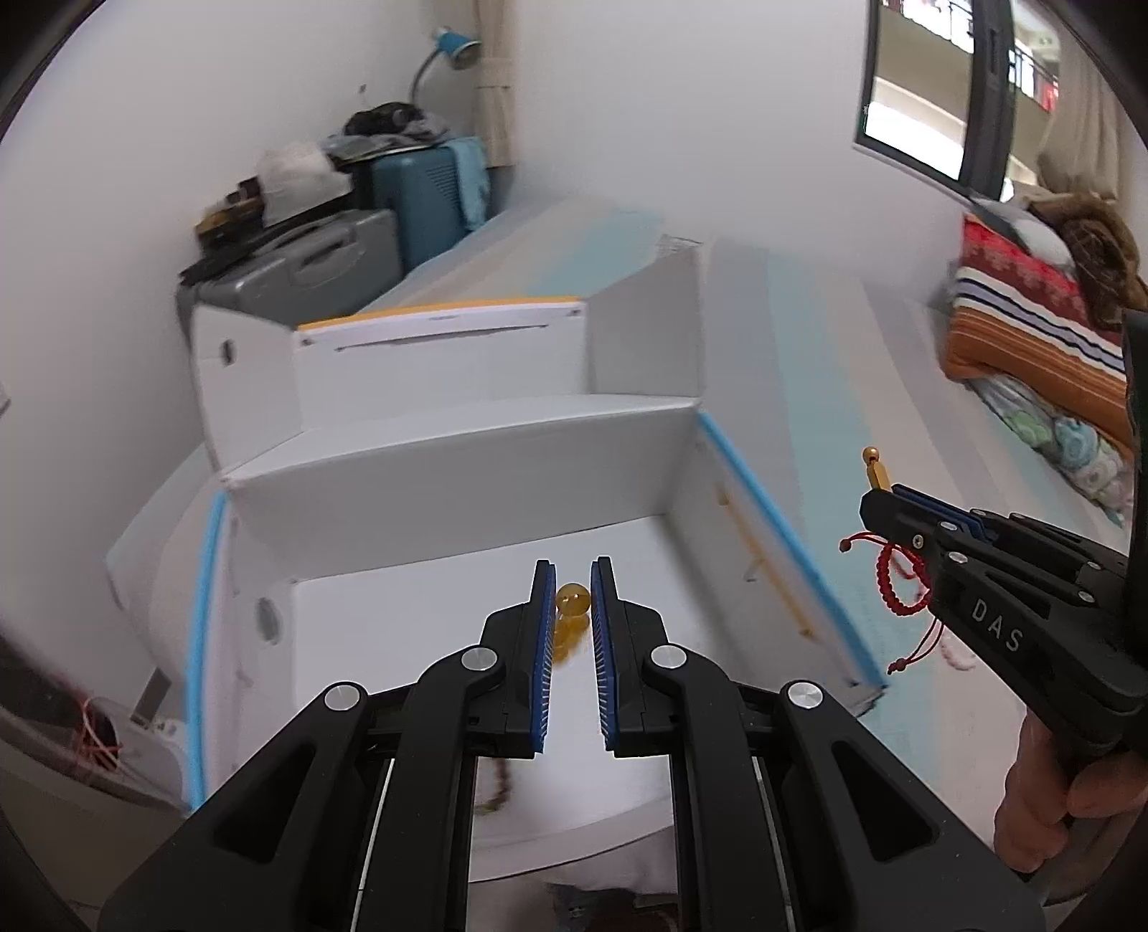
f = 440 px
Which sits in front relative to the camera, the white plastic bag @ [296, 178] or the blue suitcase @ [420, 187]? It's the white plastic bag.
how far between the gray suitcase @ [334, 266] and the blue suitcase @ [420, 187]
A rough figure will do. That's roughly 305 mm.
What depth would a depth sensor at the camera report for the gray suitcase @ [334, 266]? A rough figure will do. I'd estimate 677 mm.
